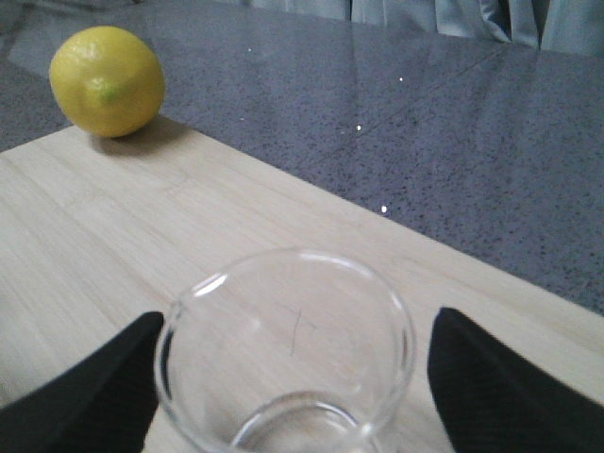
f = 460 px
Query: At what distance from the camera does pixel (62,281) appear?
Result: Pixel (62,281) sits about 7.8 in away.
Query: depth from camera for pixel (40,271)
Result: Looks like 8.0 in.
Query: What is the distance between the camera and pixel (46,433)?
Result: About 2.6 in from the camera.
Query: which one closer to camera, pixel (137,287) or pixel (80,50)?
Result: The nearer one is pixel (137,287).
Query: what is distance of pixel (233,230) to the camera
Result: Roughly 8.6 in.
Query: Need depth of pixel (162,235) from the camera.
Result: 8.6 in, roughly.
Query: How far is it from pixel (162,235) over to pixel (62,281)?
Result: They're about 1.8 in apart.
